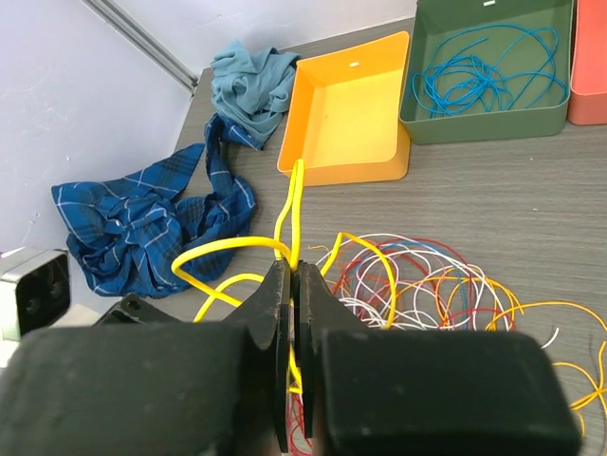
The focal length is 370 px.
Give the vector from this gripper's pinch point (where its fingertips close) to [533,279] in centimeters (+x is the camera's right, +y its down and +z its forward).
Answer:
(24.5, 3.7, 24.1)

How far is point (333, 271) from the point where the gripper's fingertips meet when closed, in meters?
0.367

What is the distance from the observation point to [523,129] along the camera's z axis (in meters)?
0.427

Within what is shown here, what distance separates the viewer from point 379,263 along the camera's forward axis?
18.96 inches

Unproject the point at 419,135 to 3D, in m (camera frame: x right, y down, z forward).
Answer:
(0.151, -0.121, 0.486)

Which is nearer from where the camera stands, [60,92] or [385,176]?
[385,176]

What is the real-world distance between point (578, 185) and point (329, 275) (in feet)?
1.007

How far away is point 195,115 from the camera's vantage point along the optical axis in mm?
810

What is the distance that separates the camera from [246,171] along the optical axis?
2.186 feet

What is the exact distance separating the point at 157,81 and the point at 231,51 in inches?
11.83

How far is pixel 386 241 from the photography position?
484 mm

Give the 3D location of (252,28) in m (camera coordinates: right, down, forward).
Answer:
(-0.100, -0.380, 0.707)

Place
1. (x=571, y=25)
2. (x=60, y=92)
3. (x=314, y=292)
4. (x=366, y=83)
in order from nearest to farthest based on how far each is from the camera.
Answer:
(x=314, y=292) < (x=571, y=25) < (x=366, y=83) < (x=60, y=92)

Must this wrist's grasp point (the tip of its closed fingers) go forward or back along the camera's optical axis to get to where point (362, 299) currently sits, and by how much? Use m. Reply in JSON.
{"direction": "forward", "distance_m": 0.324}

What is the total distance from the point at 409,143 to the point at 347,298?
22.3 cm

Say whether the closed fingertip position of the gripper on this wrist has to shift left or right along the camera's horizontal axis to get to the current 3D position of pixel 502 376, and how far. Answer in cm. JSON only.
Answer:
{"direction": "right", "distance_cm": 2.0}

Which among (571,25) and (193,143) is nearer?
(571,25)

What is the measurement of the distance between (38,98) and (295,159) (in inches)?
18.56

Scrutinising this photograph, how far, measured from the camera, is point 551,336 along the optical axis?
36.6 cm

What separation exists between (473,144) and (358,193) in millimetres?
162

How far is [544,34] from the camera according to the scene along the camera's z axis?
47.4 cm

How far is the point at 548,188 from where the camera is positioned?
1.352ft

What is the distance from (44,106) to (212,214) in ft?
1.250

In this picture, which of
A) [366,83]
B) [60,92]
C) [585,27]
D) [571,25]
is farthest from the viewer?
[60,92]

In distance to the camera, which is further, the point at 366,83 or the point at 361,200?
the point at 366,83

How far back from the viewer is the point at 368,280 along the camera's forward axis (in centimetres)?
48.0

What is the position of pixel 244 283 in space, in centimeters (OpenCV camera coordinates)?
(-9.5, 8.8, 58.4)
